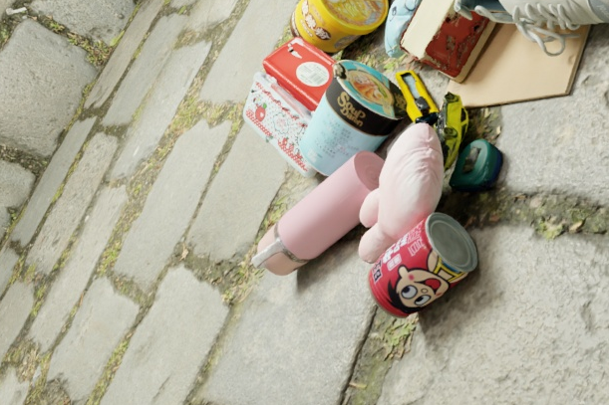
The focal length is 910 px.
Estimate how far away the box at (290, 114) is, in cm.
125.8
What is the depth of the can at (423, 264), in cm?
87.4
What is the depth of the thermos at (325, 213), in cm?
107.8
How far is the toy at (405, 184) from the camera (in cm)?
94.7
